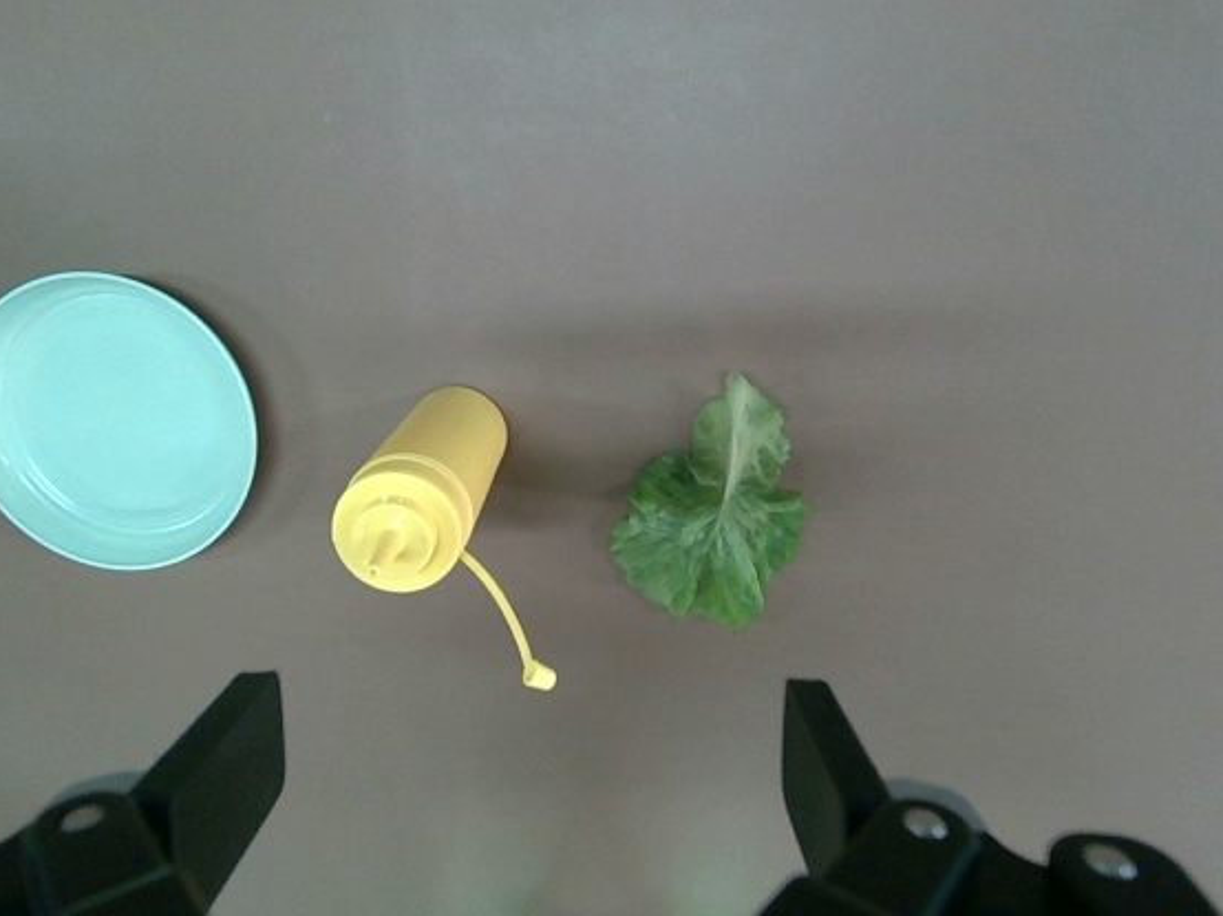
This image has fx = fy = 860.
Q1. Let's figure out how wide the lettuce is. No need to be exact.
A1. around 0.11 meters

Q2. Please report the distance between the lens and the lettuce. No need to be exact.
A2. around 0.55 meters

